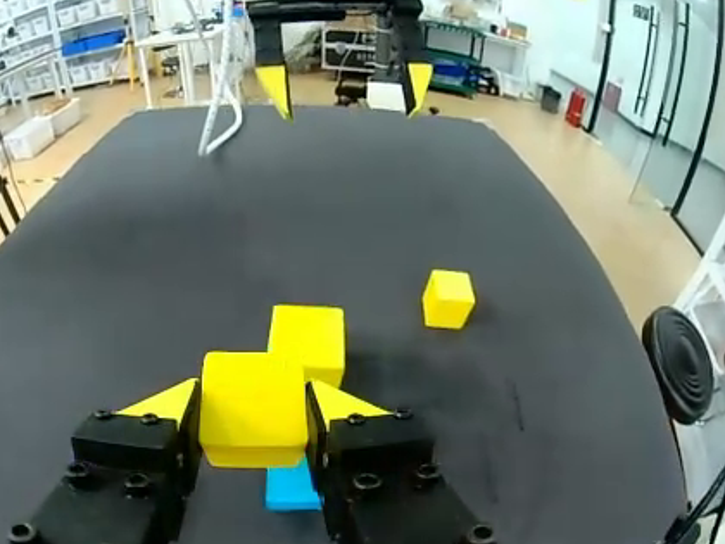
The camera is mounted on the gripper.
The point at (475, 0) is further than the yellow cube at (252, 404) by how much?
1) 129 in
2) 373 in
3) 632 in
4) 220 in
1
